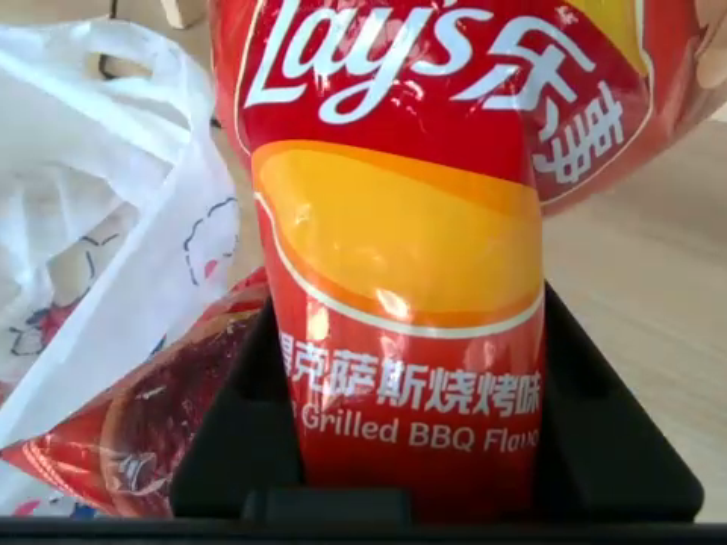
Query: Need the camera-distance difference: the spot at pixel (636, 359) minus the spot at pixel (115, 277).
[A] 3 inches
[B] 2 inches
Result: B
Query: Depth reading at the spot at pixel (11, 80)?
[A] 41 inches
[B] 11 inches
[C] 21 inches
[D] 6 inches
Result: B
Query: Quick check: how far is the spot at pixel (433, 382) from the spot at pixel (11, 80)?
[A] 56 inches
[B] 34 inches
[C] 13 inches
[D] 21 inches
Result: C
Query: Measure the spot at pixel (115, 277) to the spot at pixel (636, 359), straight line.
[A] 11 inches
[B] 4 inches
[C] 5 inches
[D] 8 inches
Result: A
